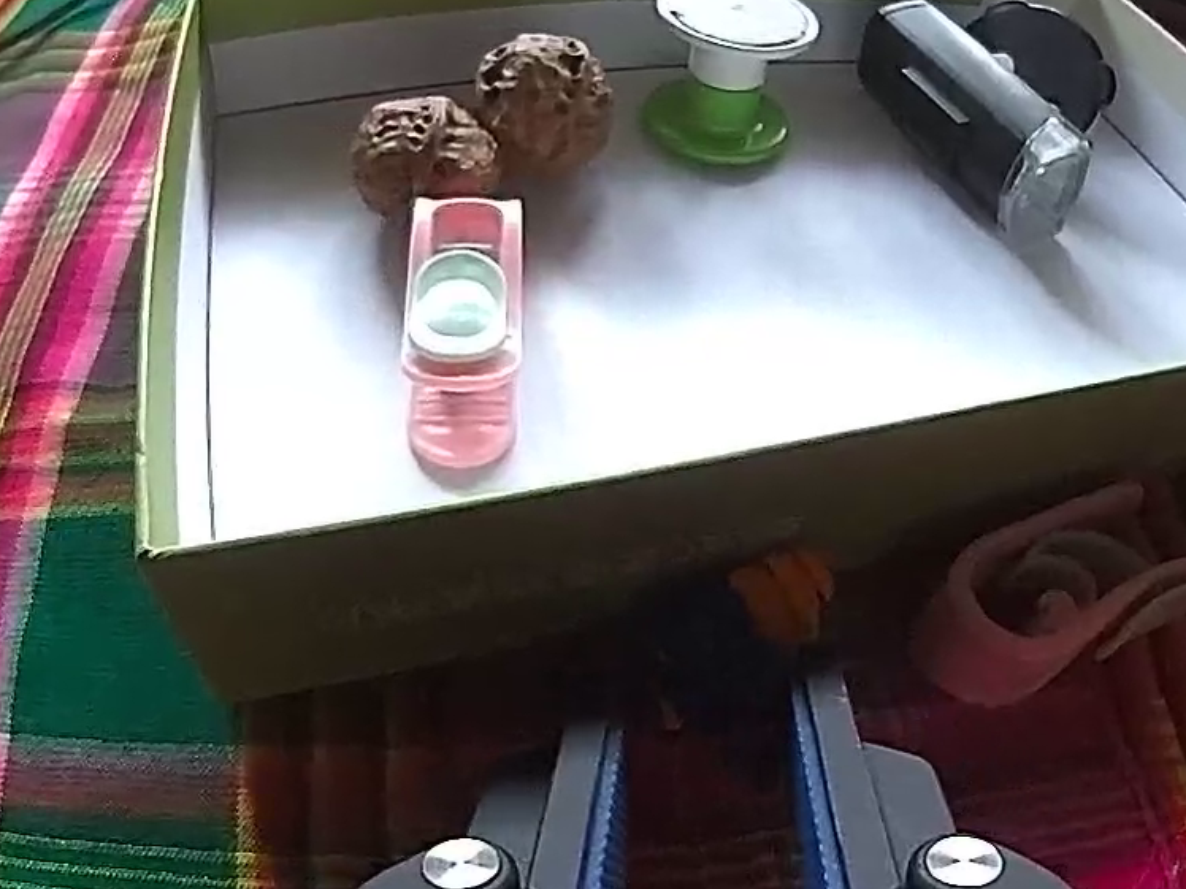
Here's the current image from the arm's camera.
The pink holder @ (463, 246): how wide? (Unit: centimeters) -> approximately 1.7 cm
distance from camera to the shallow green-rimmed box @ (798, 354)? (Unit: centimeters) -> approximately 17.5 cm
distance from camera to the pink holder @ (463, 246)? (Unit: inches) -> approximately 6.0 in
